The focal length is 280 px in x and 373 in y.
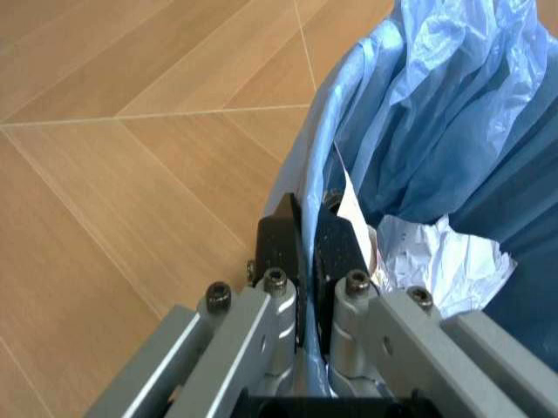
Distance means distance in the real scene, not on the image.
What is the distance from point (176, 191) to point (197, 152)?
6.6 cm

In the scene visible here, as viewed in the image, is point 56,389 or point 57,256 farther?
point 57,256

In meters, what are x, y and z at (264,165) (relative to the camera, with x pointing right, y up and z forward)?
(-0.022, 0.058, 0.490)

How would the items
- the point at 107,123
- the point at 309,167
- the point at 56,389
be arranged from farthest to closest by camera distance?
the point at 107,123, the point at 56,389, the point at 309,167

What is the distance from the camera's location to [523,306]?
0.209 metres

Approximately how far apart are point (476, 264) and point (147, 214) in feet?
1.408

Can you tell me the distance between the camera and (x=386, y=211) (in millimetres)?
224

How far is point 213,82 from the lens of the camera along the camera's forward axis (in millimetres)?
565

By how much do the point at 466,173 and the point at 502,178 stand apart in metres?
0.026

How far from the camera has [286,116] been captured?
1.760 feet

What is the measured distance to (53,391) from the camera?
351 mm

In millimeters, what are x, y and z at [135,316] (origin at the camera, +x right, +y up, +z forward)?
(-197, -110, 393)

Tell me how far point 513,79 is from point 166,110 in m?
0.512

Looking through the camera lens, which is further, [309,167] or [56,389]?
[56,389]

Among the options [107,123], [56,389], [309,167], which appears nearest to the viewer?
[309,167]

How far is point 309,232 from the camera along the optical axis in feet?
0.356

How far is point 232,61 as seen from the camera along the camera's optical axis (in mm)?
591

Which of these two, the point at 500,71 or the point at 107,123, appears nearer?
the point at 500,71

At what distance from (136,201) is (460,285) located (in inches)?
17.49

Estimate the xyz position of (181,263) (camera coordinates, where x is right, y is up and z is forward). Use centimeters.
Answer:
(-14.3, -5.9, 42.6)

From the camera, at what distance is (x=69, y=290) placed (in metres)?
0.399

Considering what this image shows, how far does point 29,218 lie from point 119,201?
133 mm

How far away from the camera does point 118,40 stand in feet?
1.975
